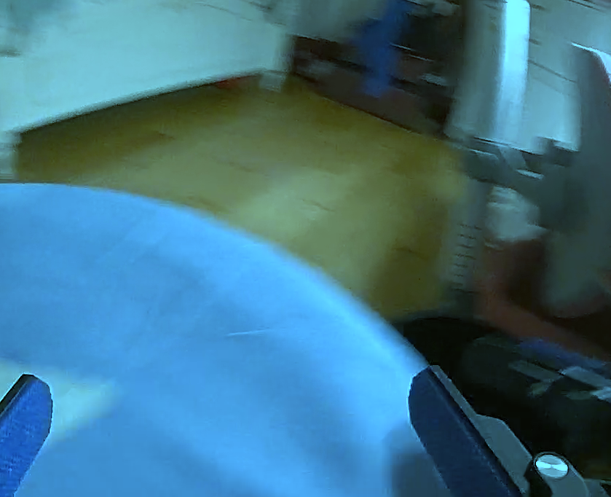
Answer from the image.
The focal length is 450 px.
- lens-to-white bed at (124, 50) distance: 155.8 centimeters.
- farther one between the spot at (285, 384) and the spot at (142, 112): The spot at (142, 112).
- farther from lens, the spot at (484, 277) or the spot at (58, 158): The spot at (58, 158).
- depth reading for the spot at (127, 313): 24.7 centimeters.
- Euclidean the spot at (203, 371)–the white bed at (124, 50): 170.9 centimeters.
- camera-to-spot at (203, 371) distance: 23.0 centimeters.
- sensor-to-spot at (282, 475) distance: 19.1 centimeters.
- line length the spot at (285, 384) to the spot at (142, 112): 201.5 centimeters.
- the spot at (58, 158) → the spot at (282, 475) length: 161.5 centimeters.
